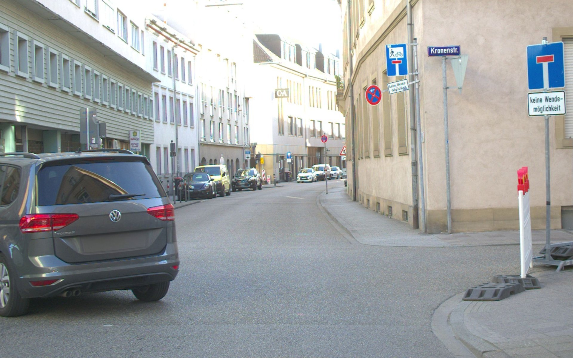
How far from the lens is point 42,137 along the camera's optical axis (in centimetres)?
3277

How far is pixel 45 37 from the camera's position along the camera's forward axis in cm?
3082

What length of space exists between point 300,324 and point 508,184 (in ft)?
38.5

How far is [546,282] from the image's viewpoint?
12.3 metres

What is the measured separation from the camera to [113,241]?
961 centimetres

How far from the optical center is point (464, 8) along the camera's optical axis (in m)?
20.3

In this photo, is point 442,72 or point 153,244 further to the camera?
point 442,72

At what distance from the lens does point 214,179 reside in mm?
54610

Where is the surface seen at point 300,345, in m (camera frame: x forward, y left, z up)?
(8.37, -0.13, -1.38)

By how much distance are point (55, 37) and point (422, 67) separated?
14.6 metres

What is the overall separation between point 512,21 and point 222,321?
12.6 meters

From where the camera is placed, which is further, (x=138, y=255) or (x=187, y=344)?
(x=138, y=255)

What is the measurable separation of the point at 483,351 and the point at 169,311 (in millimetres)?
3547

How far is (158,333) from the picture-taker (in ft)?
29.3

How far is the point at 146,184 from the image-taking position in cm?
993

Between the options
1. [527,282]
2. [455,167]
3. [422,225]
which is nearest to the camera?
[527,282]

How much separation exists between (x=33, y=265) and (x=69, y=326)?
65 centimetres

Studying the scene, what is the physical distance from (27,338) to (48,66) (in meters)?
23.5

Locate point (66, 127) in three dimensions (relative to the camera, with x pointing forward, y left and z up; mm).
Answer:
(33275, 7079, 1536)

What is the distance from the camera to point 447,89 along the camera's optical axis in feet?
66.6

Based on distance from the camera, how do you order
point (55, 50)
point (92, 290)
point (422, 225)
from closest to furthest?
point (92, 290) → point (422, 225) → point (55, 50)

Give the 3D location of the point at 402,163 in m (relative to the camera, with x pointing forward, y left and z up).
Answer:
(25.91, -2.99, 0.31)
